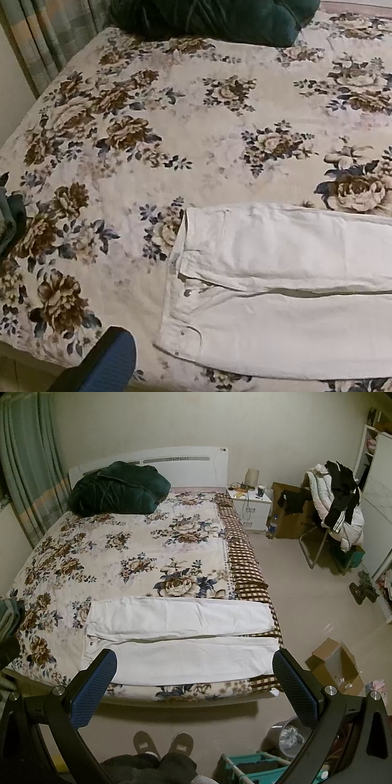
<question>Assess if the white pants at (333, 290) is at a larger distance from the camera than the bed at (218, 106). Yes or no?</question>
<answer>No.</answer>
<question>Please report the distance between the lens and the point at (63, 198).</question>
<answer>941 millimetres.</answer>
<question>Let me check the distance from the bed at (218, 106) to the white pants at (333, 290).</question>
<answer>650 millimetres.</answer>
<question>Need the farther of the point at (381, 26) and the point at (111, 190) from the camera.</question>
<answer>The point at (381, 26).</answer>
